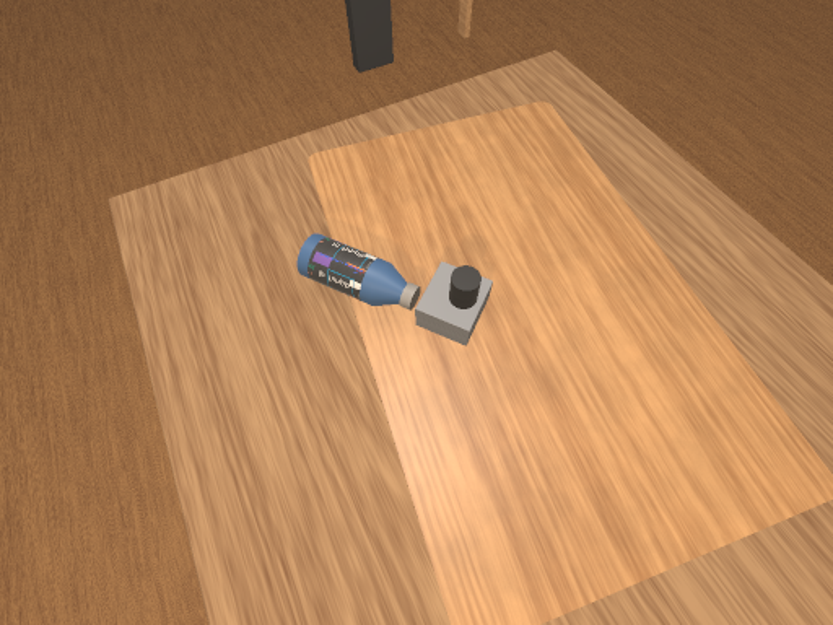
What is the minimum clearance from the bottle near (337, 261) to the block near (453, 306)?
approx. 8 mm
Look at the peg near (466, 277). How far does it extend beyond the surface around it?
approx. 39 mm
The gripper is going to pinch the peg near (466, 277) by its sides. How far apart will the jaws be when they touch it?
approx. 32 mm
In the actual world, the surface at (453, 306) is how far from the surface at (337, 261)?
approx. 142 mm
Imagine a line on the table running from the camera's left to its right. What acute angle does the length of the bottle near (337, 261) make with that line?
approx. 26 degrees
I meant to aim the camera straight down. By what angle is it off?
approx. 29 degrees
